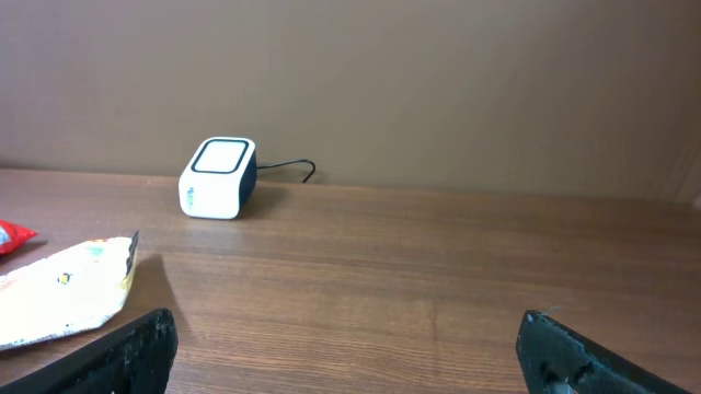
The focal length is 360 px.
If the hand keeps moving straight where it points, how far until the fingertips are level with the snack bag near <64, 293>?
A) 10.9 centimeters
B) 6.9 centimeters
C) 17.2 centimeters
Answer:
C
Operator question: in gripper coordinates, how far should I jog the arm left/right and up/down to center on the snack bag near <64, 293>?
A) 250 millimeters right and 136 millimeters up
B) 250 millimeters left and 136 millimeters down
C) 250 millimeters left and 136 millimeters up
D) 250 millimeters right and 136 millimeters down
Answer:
B
